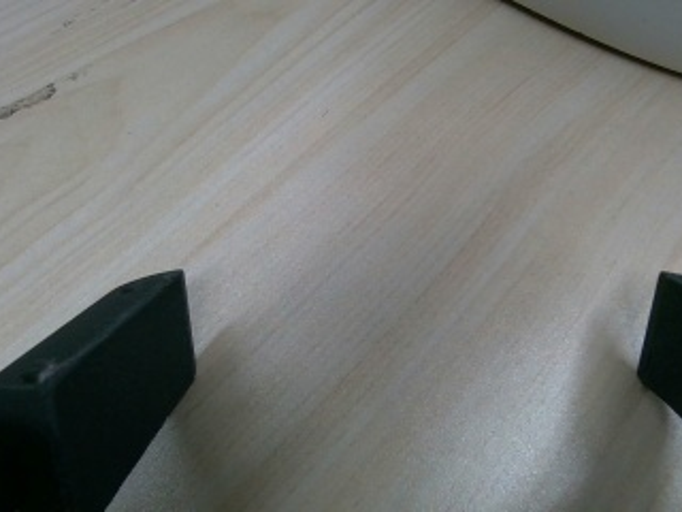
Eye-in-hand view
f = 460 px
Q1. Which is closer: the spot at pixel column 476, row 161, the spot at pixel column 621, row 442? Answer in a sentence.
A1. In this photo, of the spot at pixel column 476, row 161 and the spot at pixel column 621, row 442, the one closer to the camera is the spot at pixel column 621, row 442.

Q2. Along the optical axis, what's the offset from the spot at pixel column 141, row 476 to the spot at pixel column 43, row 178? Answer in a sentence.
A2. Along the optical axis, the spot at pixel column 43, row 178 is offset behind the spot at pixel column 141, row 476 by 35 mm.

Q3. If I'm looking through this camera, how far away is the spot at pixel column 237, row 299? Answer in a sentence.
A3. The range from the camera to the spot at pixel column 237, row 299 is 109 mm.

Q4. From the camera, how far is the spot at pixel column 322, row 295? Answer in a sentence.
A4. Relative to the camera, the spot at pixel column 322, row 295 sits at a depth of 108 mm.

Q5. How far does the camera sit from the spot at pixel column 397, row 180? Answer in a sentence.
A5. From the viewpoint of this photo, the spot at pixel column 397, row 180 is 121 mm away.

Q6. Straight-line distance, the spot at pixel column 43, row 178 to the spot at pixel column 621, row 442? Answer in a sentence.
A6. The spot at pixel column 43, row 178 and the spot at pixel column 621, row 442 sit about 153 mm from each other.

